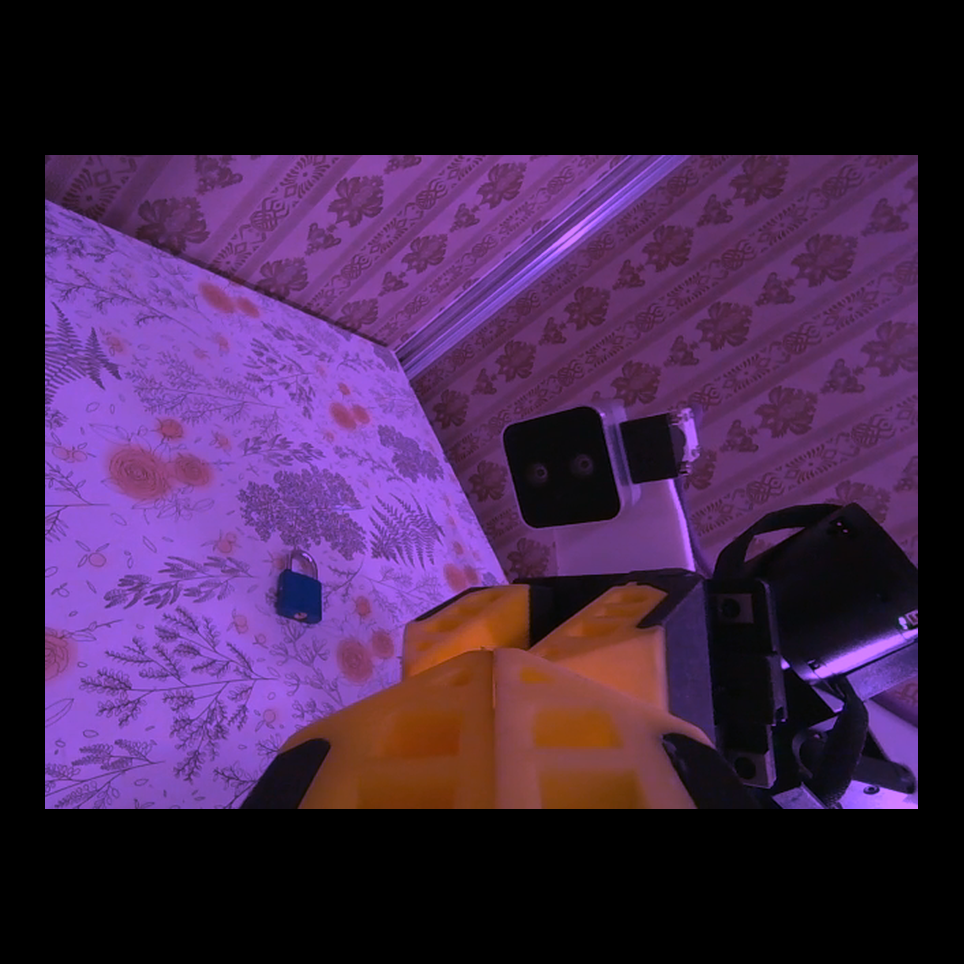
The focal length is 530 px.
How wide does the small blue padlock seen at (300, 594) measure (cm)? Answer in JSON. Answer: {"value_cm": 3.7}
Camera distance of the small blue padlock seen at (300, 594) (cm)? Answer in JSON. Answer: {"value_cm": 42.4}
